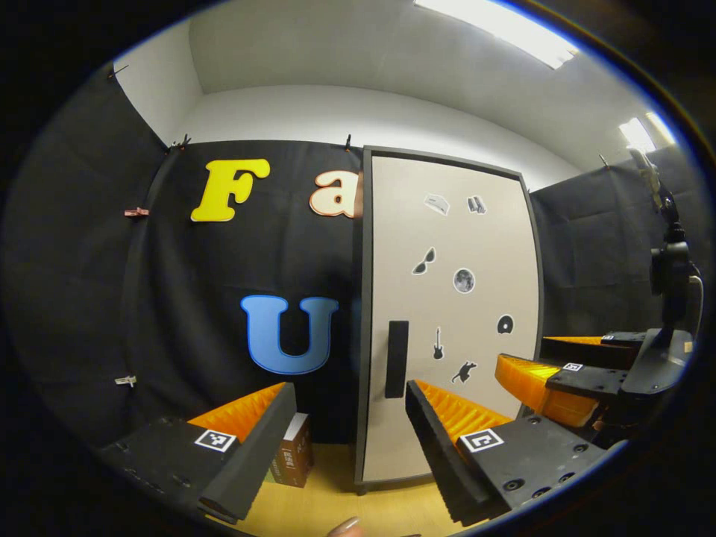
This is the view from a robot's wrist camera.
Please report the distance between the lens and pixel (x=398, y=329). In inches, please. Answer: 14 inches.
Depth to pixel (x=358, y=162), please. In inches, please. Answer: 37 inches.
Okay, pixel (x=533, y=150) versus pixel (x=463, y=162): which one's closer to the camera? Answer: Pixel (x=463, y=162).
